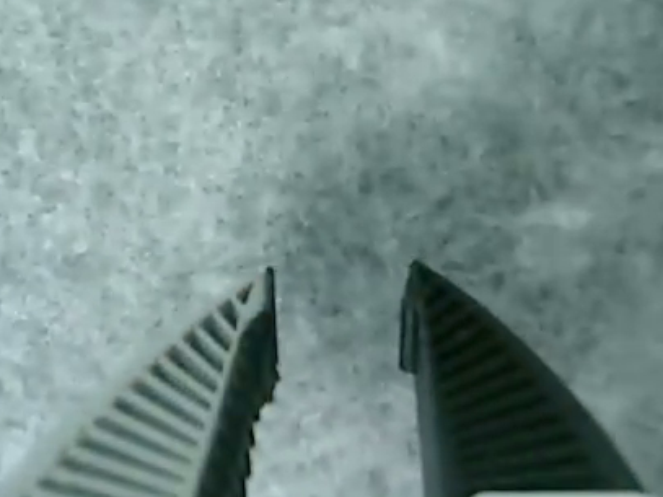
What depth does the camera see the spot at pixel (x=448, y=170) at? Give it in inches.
4.8 inches
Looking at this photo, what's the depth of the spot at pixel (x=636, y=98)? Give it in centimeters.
11.5 centimeters
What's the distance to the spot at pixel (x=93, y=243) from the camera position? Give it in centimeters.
13.4 centimeters
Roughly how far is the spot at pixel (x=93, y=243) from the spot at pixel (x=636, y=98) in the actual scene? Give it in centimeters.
9.6 centimeters
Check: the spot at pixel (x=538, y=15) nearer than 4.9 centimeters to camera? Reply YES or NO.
NO
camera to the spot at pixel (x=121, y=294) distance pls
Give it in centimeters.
13.5 centimeters
